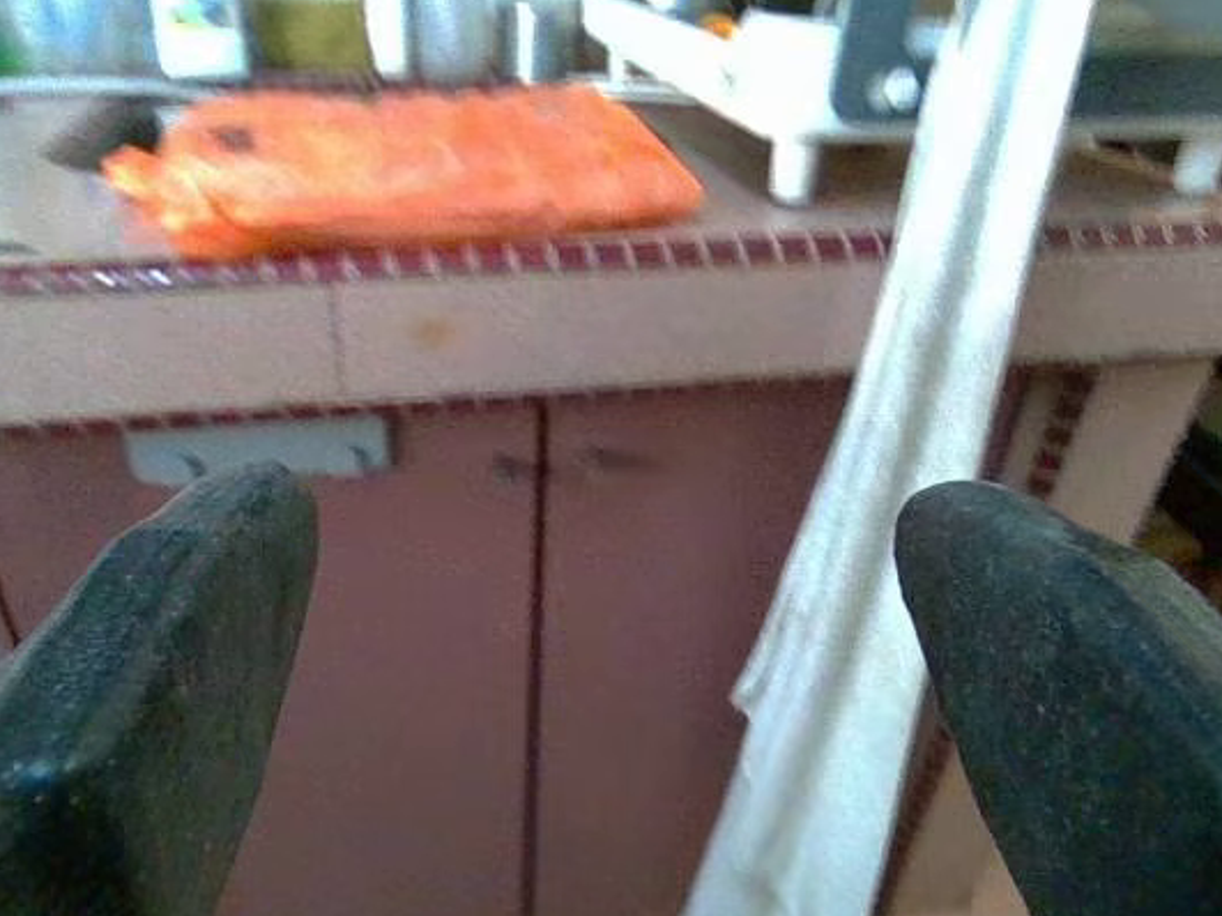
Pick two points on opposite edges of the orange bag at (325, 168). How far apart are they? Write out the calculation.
True size ≈ 29.8 cm
Edge pixels: (109, 181), (670, 149)
Size in pixels = √((670 − 109)² + (181 − 149)²) = 562 px
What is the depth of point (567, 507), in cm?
59.7
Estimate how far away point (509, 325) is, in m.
0.468
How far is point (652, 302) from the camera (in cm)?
47.5
